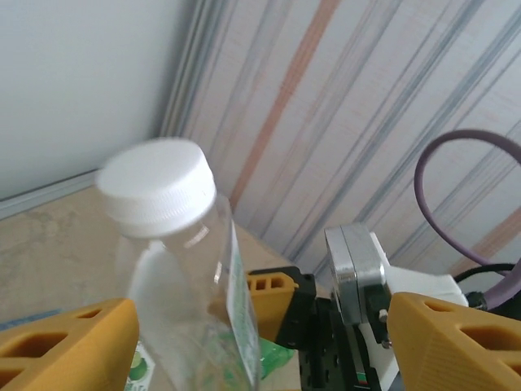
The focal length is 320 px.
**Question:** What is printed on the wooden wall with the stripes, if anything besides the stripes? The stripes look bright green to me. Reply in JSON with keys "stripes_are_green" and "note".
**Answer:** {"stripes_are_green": false, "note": "The stripes are orange-pink and grey-blue on a pale wall covering, with no other print visible, and the surface doesn't look like wood."}

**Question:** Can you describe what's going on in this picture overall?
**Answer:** A clear container with a white cap stands close to the camera on a beige surface, with orange gripper fingers on either side at the bottom. Behind it are black and white mechanical parts with a looping purple cable, and some green items lie nearby. The background is a plain pale panel on the left and a striped wall covering on the right.

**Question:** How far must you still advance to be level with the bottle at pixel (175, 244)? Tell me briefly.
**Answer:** 0.025 m more.

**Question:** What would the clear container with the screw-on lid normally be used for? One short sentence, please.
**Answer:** It is normally used to hold and store liquids, such as drinks.

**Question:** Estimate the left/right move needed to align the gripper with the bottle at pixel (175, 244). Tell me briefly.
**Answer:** Roughly 0.030 m to the left for the bottle at pixel (175, 244).

